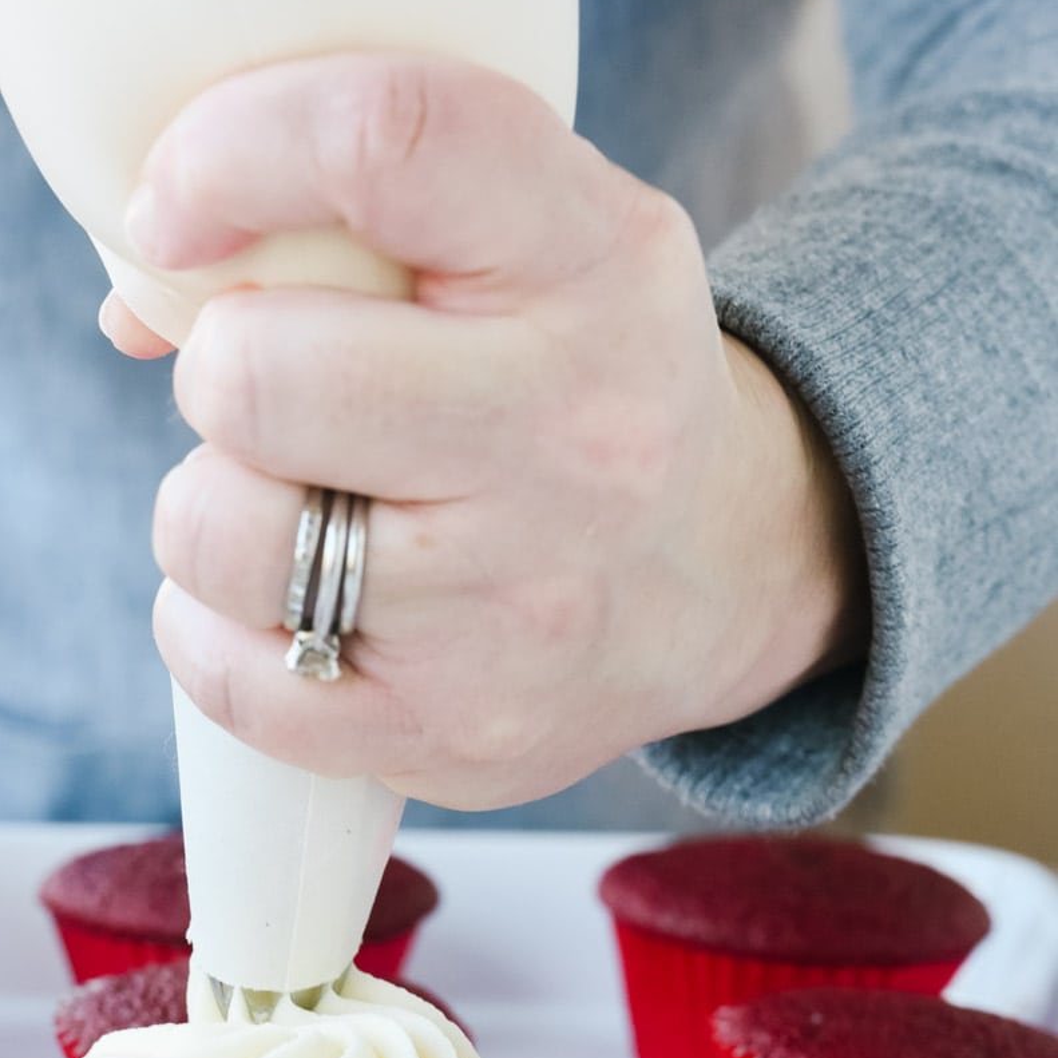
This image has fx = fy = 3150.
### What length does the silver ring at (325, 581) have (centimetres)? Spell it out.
two centimetres

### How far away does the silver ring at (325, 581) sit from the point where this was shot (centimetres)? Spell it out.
thirty-five centimetres

